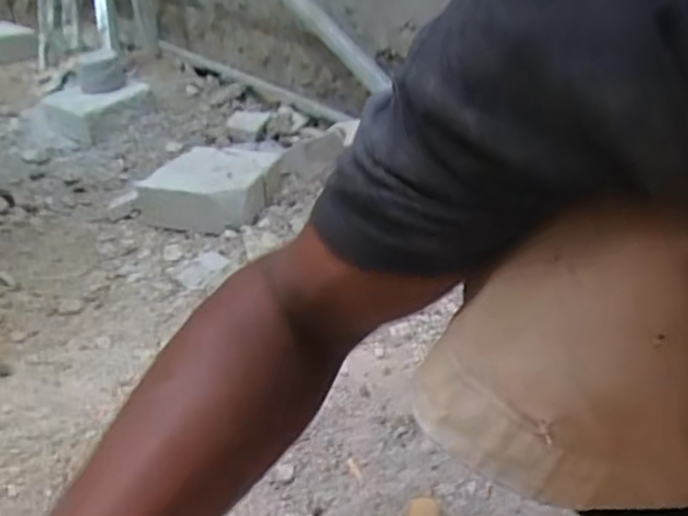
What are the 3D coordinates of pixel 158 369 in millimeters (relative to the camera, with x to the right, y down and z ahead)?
(-85, 52, 278)

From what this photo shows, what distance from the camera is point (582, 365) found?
0.196 m

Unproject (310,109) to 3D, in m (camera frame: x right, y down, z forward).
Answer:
(-0.071, -0.321, 1.289)

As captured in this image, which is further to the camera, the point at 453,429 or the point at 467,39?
the point at 453,429

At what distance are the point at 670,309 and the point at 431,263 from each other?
3.23 inches

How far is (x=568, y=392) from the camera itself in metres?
0.201

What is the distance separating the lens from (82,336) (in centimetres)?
74.3

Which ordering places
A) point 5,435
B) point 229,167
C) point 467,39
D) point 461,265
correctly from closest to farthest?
point 467,39 → point 461,265 → point 5,435 → point 229,167

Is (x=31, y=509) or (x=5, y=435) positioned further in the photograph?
(x=5, y=435)

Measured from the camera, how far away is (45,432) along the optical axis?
61.1 centimetres

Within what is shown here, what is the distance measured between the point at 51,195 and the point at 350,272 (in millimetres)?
936

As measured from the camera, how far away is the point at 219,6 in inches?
59.59

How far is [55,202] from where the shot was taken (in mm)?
1019

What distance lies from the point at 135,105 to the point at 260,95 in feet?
0.973

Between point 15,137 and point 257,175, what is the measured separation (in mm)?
591

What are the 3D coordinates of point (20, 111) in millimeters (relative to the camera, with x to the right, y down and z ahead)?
(-714, -323, 1336)

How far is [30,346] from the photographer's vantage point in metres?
0.719

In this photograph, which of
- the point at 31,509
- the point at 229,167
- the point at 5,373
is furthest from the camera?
the point at 229,167

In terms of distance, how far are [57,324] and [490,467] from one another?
26.63 inches

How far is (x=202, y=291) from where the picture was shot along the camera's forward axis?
2.671ft

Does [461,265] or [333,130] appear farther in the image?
[333,130]

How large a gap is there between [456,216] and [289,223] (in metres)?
0.770

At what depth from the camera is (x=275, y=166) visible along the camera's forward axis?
102.2 centimetres
